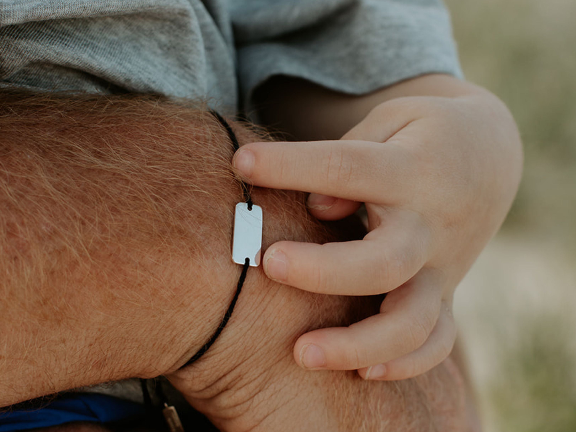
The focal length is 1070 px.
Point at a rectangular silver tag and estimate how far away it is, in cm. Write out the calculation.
Position in the image: (248, 234)
Endpoints: (248, 204), (249, 265)
Size in pixels = √((249 - 248)² + (265 - 204)²) = 61 px
Physical size ≈ 1.3 cm
Depth = focal length × physical size / size in pixels = 1070 × 1.3 / 61 = 22.8 cm
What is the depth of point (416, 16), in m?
0.299
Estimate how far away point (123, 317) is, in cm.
22.1
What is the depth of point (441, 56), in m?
0.291
